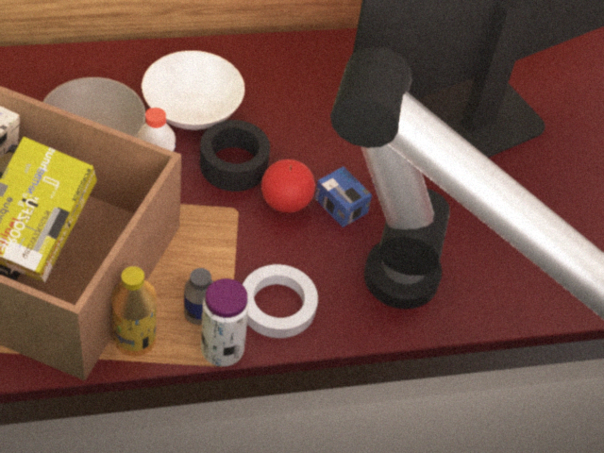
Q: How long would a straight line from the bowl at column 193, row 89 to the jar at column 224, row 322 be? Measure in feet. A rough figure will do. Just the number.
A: 2
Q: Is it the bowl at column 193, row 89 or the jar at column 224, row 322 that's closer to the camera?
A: jar
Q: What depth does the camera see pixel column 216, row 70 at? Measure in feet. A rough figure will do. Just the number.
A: 6
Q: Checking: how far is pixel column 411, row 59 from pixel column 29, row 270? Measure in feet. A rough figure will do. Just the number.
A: 2
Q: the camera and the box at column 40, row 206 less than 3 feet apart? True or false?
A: false
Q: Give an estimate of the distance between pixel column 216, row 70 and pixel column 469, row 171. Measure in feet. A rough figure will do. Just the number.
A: 2
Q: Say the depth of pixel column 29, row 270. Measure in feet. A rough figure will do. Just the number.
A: 5
